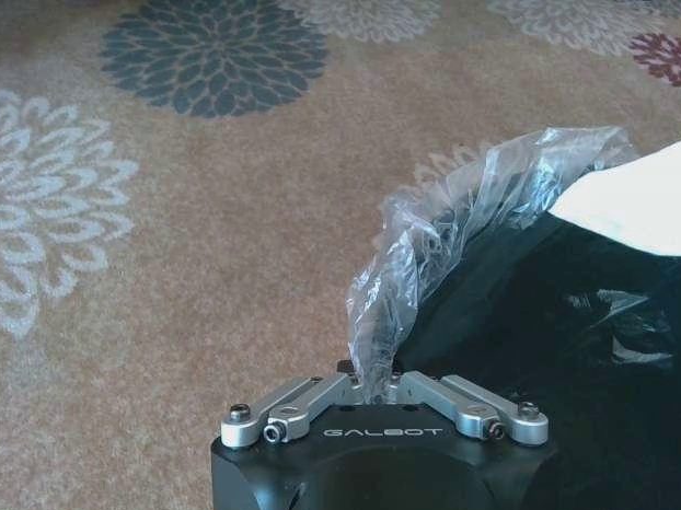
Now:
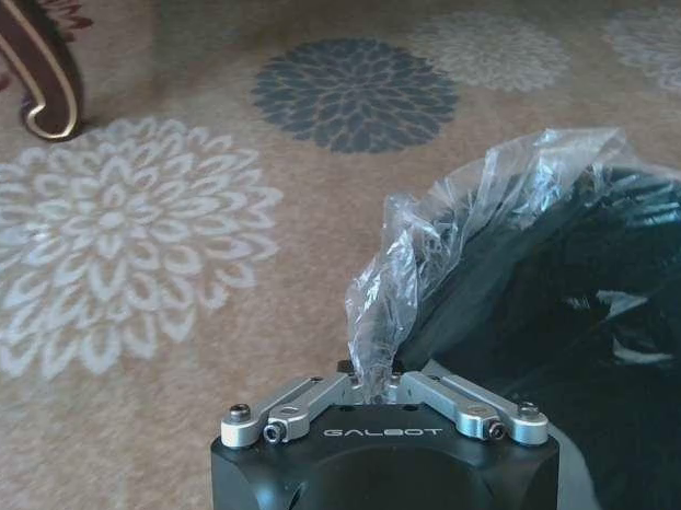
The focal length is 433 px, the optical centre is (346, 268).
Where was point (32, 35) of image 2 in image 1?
out of view
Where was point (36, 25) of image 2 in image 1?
out of view
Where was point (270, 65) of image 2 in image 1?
[121, 23]
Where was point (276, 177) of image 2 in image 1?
[130, 149]
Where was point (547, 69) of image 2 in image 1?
[418, 18]
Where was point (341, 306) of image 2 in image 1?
[202, 280]
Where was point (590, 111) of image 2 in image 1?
[458, 59]
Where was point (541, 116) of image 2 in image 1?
[411, 67]
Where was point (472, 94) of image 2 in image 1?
[342, 47]
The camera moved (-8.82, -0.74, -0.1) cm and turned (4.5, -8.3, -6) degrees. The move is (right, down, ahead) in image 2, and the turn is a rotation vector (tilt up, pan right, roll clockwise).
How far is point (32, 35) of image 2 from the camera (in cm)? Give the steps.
Match in image 1: out of view, so can't triangulate
Estimated depth ≈ 54.6 cm
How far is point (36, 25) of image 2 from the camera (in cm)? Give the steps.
Match in image 1: out of view, so can't triangulate
Estimated depth ≈ 54.6 cm
